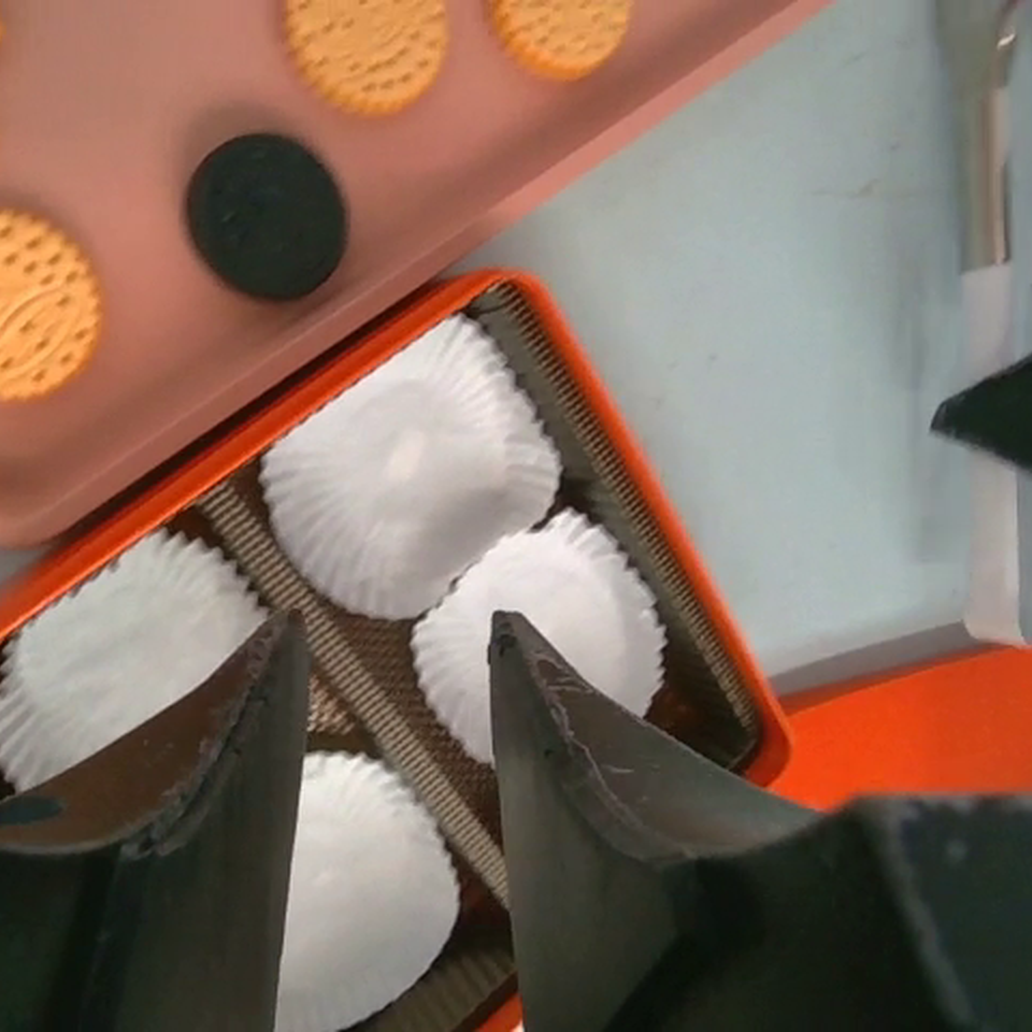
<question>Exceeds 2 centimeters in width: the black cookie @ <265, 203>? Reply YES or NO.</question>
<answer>YES</answer>
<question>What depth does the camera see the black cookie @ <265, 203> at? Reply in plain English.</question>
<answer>Somewhere near 25.8 centimeters.</answer>
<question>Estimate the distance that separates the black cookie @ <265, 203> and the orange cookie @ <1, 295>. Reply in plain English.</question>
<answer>It's about 7.5 centimeters.</answer>
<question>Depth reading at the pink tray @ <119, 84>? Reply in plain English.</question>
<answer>It's about 25.2 centimeters away.</answer>
